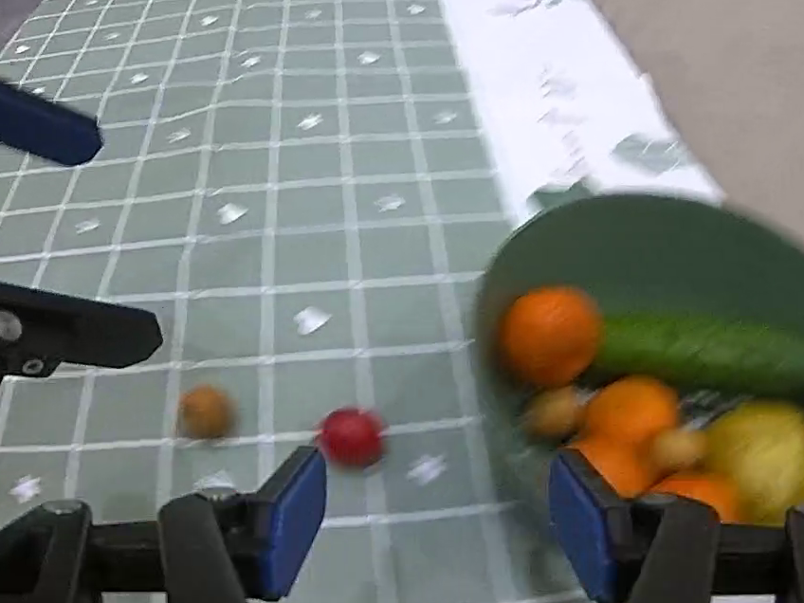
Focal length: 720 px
[request] How much is the width of the small red fruit at 350,437? Tell me briefly.
[reply] I'd say 1.2 inches.
[request] What distance is there between the beige sofa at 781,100 and the small brown fruit at 206,411? Tell me briefly.
[reply] I get 20.9 inches.
[request] The cucumber or the beige sofa: which one is nearer the camera? Tell me briefly.
[reply] Closer: the cucumber
[request] Which is at less depth: the checked tablecloth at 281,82 or the small red fruit at 350,437? Tell me briefly.
[reply] Closer: the small red fruit
[request] Which is nearer to the camera, would you say: the yellow pear or the green bowl? Tell me briefly.
[reply] It looks like the yellow pear is nearer.
